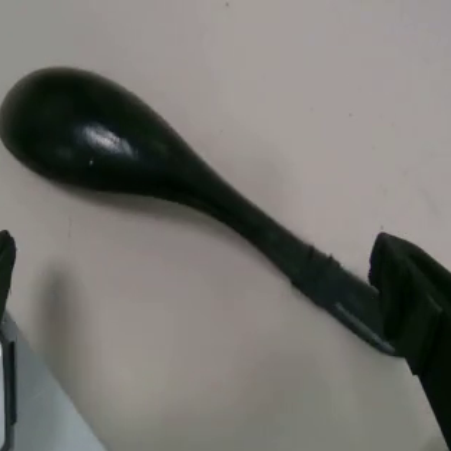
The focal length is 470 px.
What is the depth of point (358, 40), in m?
0.181
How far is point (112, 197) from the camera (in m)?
0.159
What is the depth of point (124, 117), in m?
0.140
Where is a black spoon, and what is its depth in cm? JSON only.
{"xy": [81, 129], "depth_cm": 14.1}
